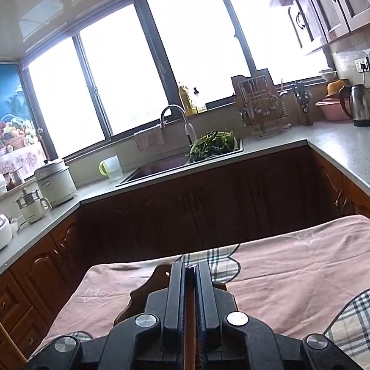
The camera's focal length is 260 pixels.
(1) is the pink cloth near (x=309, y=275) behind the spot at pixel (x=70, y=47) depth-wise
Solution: Nope.
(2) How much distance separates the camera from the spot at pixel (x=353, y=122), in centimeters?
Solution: Around 118.8 cm.
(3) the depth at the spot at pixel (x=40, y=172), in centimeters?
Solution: The depth is 165.8 cm.
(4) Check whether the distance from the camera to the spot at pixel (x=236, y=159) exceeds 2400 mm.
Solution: Nope.
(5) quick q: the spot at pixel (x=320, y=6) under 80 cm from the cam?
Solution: Nope.
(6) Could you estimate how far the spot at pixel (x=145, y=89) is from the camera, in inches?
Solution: About 81.7 in.
